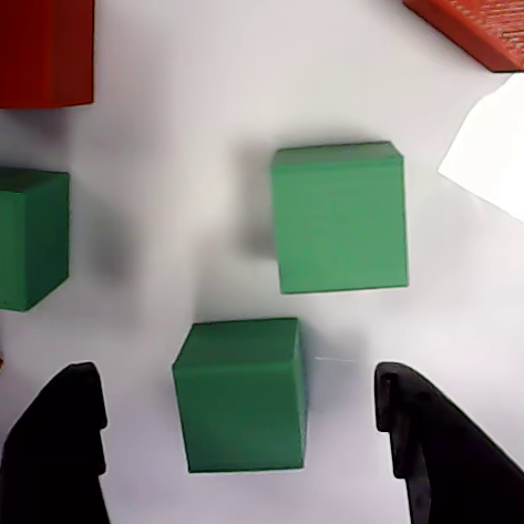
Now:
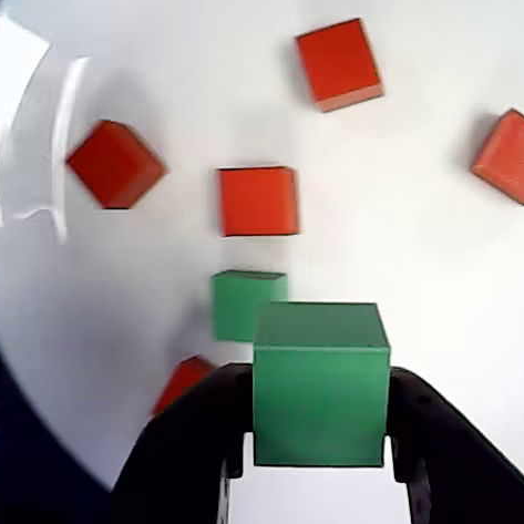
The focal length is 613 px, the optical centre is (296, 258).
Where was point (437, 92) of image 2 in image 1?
out of view
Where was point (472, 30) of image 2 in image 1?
out of view
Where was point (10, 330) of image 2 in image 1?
out of view
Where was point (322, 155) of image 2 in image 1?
out of view
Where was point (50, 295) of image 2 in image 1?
out of view
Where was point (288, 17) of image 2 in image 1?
out of view
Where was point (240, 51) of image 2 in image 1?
out of view
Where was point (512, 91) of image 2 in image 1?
out of view
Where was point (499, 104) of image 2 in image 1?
out of view
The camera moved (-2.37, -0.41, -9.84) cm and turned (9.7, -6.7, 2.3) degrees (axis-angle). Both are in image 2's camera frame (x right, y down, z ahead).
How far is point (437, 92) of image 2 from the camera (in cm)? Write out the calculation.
Match in image 1: out of view, so can't triangulate
Depth by eye ≈ 21.3 cm
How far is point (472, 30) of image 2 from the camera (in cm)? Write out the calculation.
Match in image 1: out of view, so can't triangulate
Depth by eye ≈ 21.1 cm
